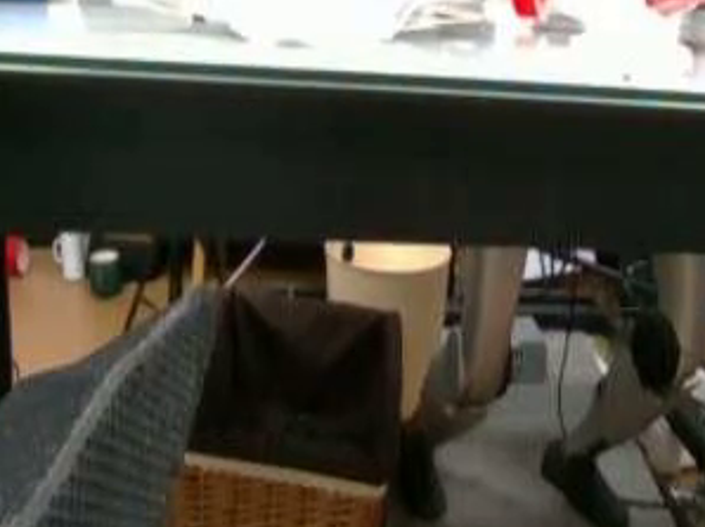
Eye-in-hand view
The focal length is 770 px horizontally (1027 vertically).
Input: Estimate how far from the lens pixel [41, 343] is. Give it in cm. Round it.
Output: 215 centimetres
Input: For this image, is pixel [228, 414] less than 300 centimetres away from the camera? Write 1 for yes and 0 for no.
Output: 1
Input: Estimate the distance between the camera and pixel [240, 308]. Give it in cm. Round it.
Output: 138 centimetres
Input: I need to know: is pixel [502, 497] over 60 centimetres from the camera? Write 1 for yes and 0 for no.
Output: 1
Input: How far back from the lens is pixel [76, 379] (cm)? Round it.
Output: 10 centimetres
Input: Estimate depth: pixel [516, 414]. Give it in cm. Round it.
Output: 159 centimetres
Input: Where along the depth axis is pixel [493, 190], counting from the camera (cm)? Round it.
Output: 26 centimetres
